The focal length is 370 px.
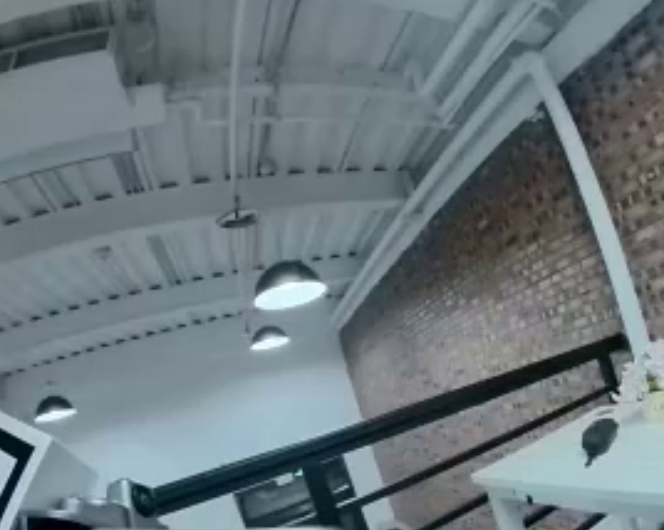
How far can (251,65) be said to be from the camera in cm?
221.2

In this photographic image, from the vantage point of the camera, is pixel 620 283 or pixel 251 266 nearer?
pixel 620 283

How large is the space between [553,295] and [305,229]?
2.929m

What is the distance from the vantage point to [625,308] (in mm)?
1304

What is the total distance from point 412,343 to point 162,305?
2.981 meters

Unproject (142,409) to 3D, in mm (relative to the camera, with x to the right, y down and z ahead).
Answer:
(-2935, 1958, 5424)

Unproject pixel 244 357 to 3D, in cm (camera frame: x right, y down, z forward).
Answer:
(-141.9, 139.4, 599.3)

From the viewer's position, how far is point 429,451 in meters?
3.747

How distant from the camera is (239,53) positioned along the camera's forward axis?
1.731 metres

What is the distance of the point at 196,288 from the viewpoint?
188.41 inches

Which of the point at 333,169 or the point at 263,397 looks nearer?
the point at 333,169

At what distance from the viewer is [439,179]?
2944 millimetres

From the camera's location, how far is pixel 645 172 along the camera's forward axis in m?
1.325

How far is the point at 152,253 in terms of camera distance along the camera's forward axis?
13.071 feet

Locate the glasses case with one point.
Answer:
[603, 439]

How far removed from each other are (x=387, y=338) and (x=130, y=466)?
14.009ft

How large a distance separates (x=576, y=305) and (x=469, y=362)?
49.79 inches

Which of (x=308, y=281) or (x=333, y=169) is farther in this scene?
(x=333, y=169)
